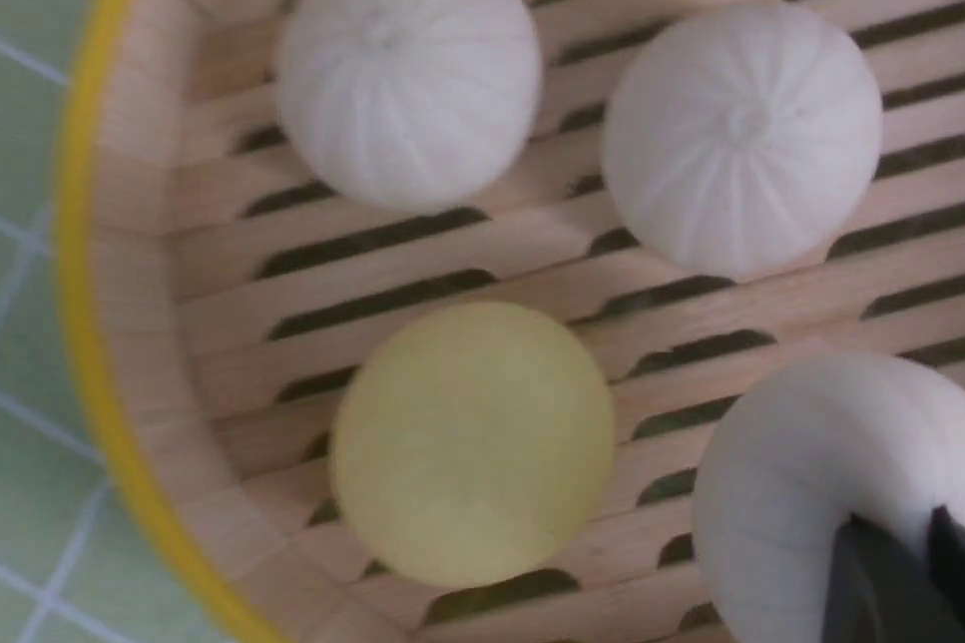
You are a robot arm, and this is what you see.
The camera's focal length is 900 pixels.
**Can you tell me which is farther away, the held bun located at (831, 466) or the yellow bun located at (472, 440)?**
I think the yellow bun.

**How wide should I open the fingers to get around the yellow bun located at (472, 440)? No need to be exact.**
About 6 cm.

